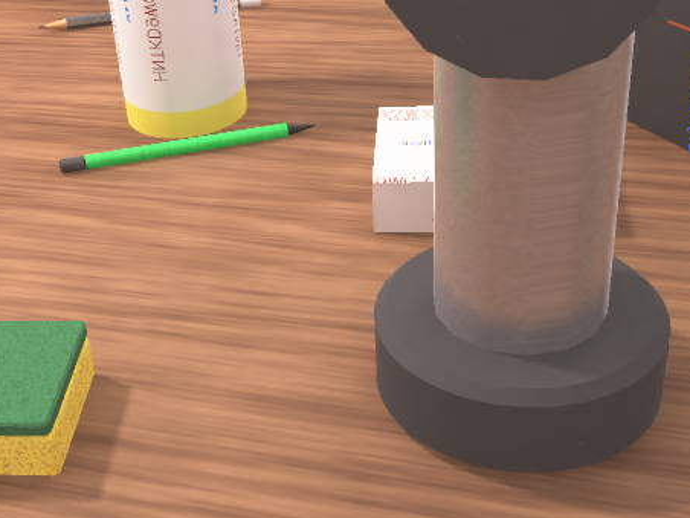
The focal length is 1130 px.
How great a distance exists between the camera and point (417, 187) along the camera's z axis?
48.0cm

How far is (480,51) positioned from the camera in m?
0.30

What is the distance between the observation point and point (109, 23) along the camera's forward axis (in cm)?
71.4

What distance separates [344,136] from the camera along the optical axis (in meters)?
0.57

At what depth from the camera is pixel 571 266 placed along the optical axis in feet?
1.15

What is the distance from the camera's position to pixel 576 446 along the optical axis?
36.3 centimetres

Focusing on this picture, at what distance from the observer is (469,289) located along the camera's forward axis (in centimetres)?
36.2

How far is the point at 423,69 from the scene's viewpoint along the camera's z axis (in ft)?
2.08

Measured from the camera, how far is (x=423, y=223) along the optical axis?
19.30 inches
